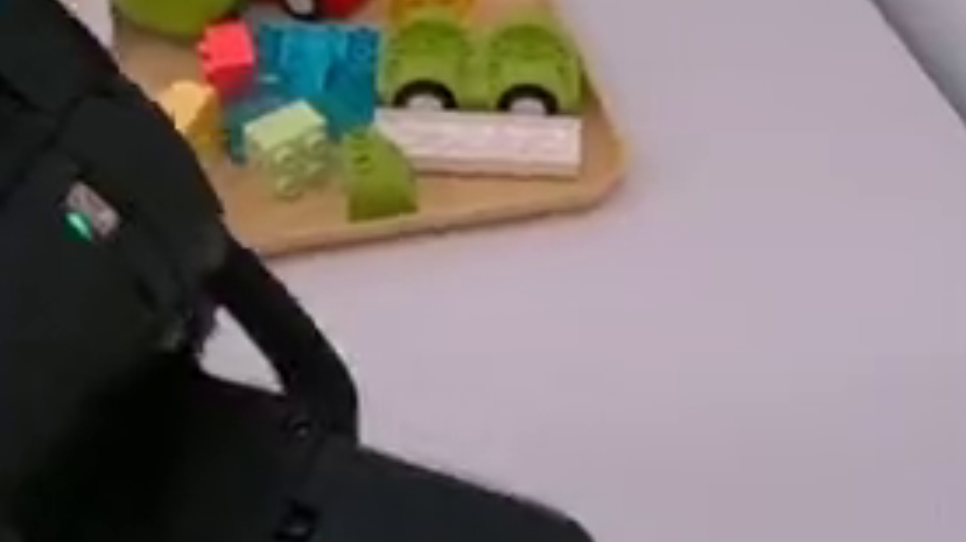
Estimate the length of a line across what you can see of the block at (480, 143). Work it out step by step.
True size ≈ 8.8 cm
Edges: (385, 139), (577, 148)
Apparent size = √((577 - 385)² + (148 - 139)²) = 192 px
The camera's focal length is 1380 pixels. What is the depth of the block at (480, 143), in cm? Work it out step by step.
Depth = focal length × true size / apparent size = 1380 × 8.8 / 192 = 63.3 cm
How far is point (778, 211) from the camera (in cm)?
63.0
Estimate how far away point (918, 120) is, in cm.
68.0
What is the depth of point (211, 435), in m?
0.228
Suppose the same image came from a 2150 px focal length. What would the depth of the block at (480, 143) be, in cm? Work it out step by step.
Depth = focal length × true size / apparent size = 2150 × 8.8 / 192 = 98.5 cm
